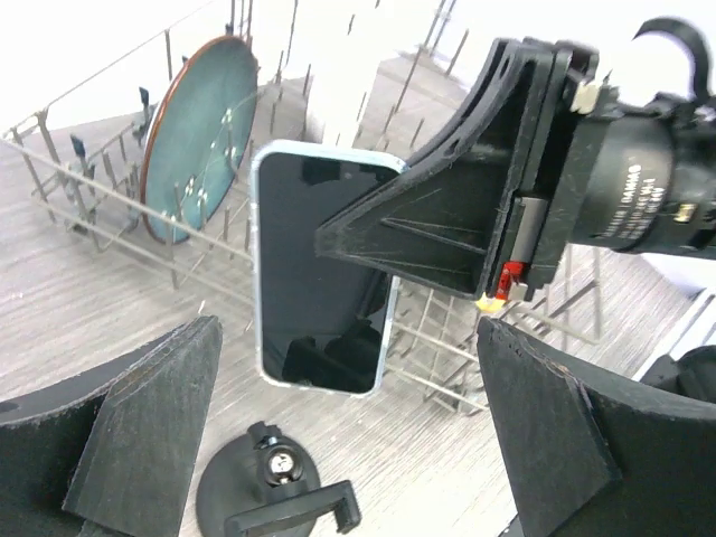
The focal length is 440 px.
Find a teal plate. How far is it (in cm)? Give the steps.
Pixel: (207, 109)
Edge pixels: (166, 216), (238, 37)
Size in the image = √((238 - 166)² + (216 - 37)²) = 193 px
Physical size ≈ 18.2 cm
Depth = focal length × physical size / size in the image = 440 × 18.2 / 193 = 41.5 cm
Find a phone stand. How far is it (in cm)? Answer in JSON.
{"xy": [260, 486], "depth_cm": 25.9}
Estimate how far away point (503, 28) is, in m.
0.831
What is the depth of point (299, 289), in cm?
22.9
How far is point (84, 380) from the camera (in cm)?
8.9
